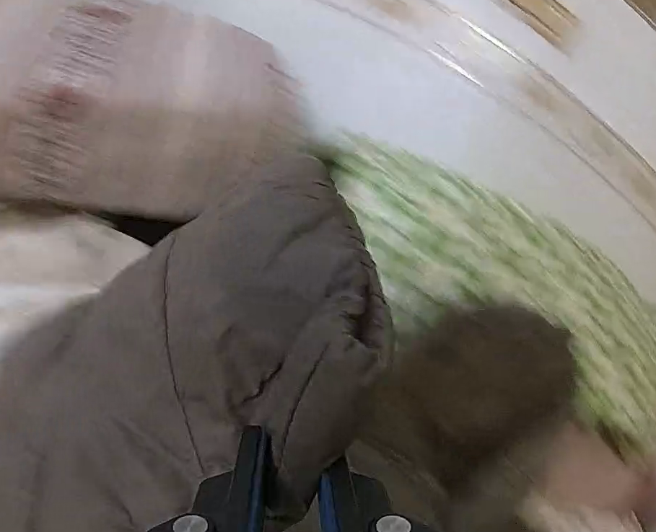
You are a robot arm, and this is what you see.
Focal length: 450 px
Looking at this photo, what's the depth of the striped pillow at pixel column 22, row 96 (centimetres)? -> about 35.7cm
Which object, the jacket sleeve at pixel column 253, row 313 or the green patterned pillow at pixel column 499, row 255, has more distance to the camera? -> the green patterned pillow
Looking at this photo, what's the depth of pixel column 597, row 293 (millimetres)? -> about 512mm
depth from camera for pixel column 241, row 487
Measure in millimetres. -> about 85mm
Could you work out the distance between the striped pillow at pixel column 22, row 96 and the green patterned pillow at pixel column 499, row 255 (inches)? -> about 22.0in
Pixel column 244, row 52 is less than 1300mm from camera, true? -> yes
